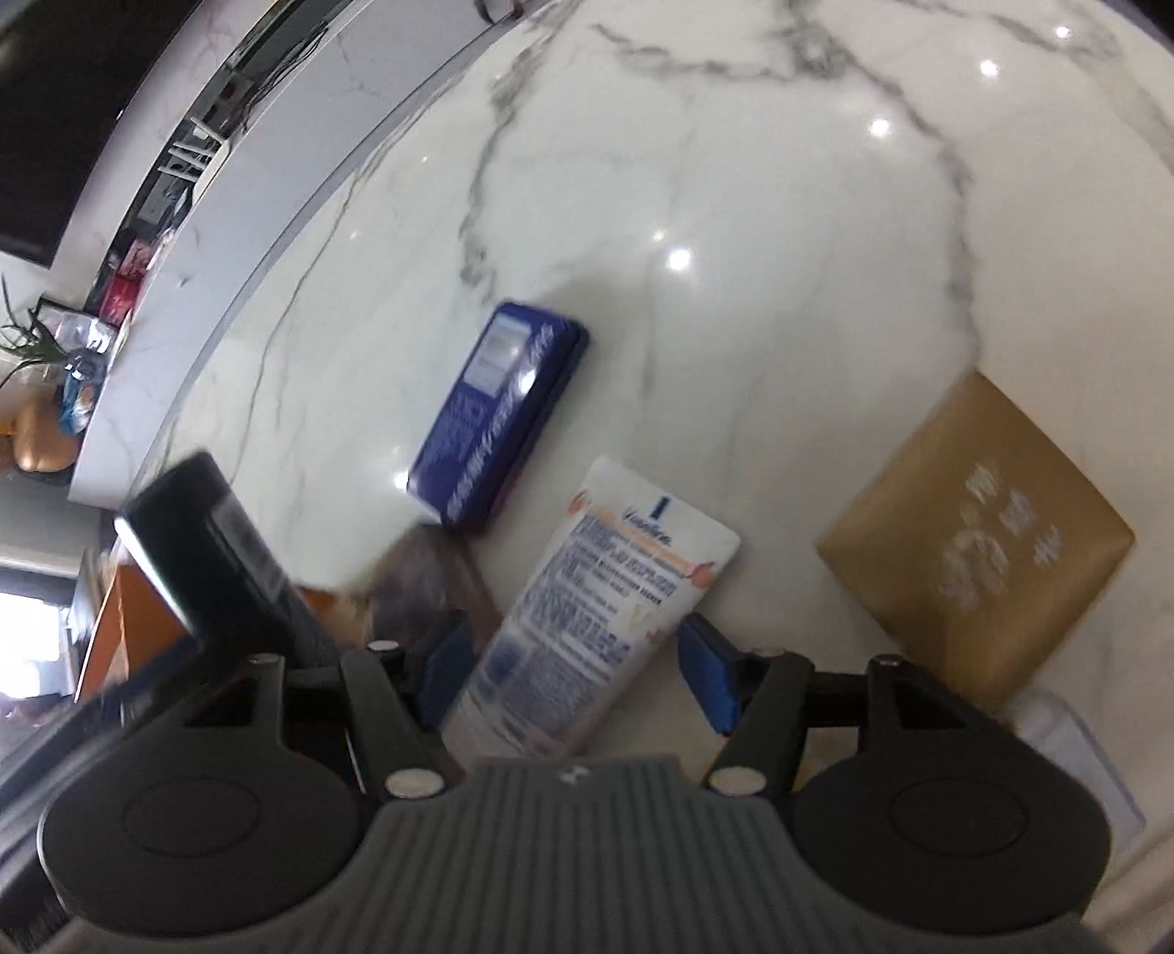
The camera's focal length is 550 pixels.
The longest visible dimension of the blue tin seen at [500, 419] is 89 mm.
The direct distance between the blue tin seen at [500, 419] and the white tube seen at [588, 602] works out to 79 mm.
